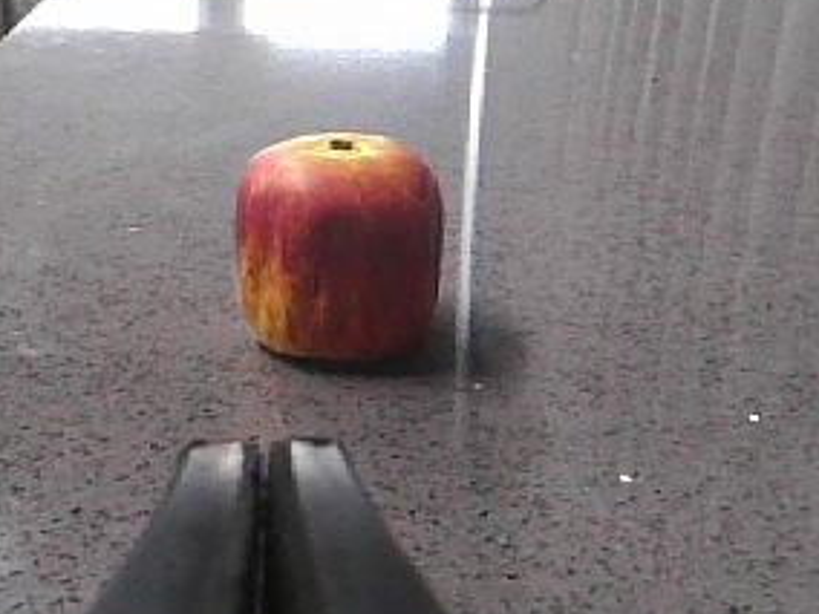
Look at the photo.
To grasp the apple @ [341, 249], what opening width is needed (cm)? Number only.
6.2

